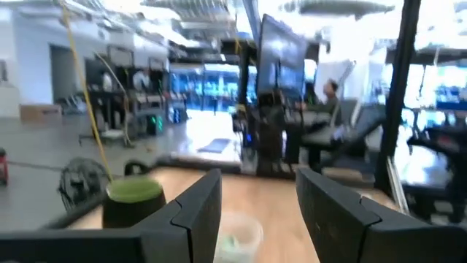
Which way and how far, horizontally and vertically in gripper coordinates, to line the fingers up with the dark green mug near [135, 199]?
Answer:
left by 16.4 cm and down by 16.3 cm
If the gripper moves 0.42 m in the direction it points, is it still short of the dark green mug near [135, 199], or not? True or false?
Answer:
false
